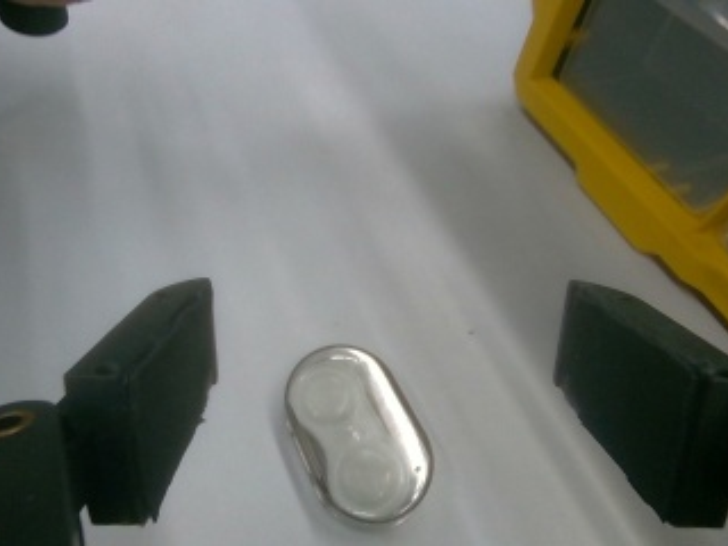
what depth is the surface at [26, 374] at Depth: 18.3 cm.
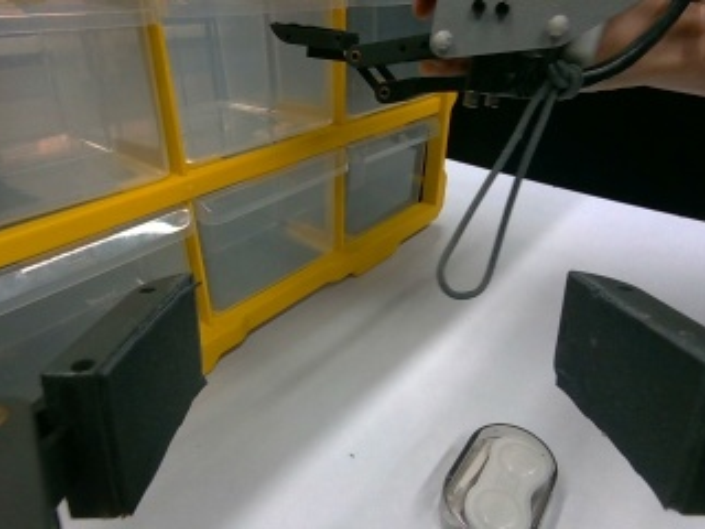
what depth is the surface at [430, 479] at Depth: 23.0 cm.
